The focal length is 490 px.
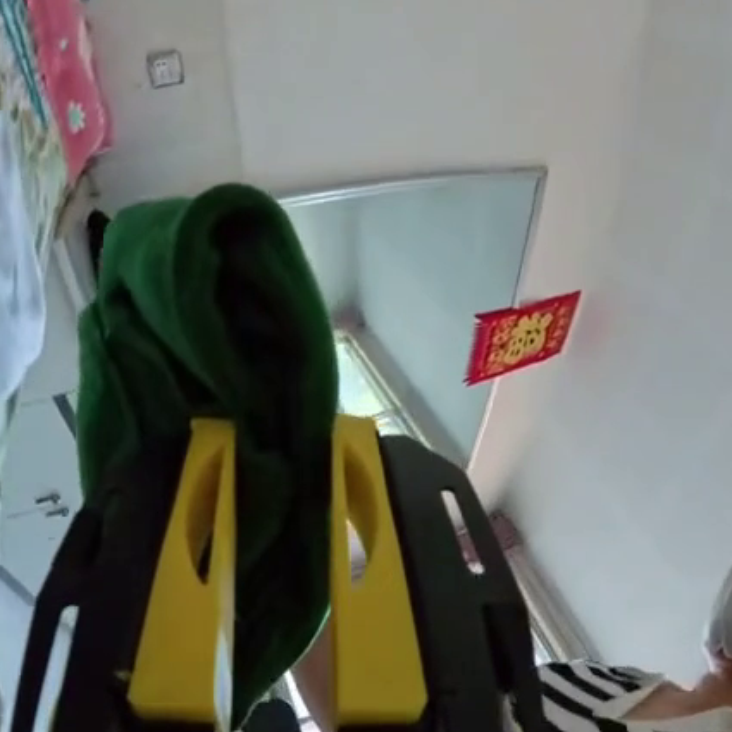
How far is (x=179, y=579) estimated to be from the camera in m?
0.072

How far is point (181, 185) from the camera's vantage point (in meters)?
1.214

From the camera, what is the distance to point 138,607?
0.214ft

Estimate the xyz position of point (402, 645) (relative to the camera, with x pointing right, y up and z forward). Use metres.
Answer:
(0.007, -0.042, 0.066)

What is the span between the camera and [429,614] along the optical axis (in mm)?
71

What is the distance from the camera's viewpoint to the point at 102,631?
0.197 ft

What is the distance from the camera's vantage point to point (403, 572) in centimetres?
7.9

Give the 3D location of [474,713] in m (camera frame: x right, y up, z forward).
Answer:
(0.017, -0.048, 0.057)

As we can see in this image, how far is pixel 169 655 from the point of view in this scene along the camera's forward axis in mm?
60

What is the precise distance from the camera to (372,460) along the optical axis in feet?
0.340

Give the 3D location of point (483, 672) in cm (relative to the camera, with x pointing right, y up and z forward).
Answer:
(1.9, -4.5, 6.3)

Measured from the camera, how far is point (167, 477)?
0.303 ft
